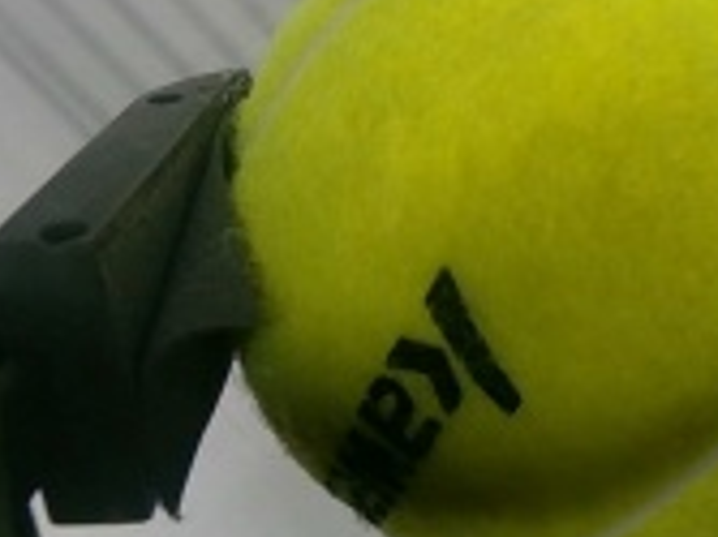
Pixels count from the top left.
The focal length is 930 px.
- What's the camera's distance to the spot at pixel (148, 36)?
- Approx. 20 cm.
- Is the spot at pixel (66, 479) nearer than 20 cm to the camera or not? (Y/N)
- Y.
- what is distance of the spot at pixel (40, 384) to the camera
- Approx. 8 cm.
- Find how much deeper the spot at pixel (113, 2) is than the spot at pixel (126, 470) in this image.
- Approx. 12 cm.
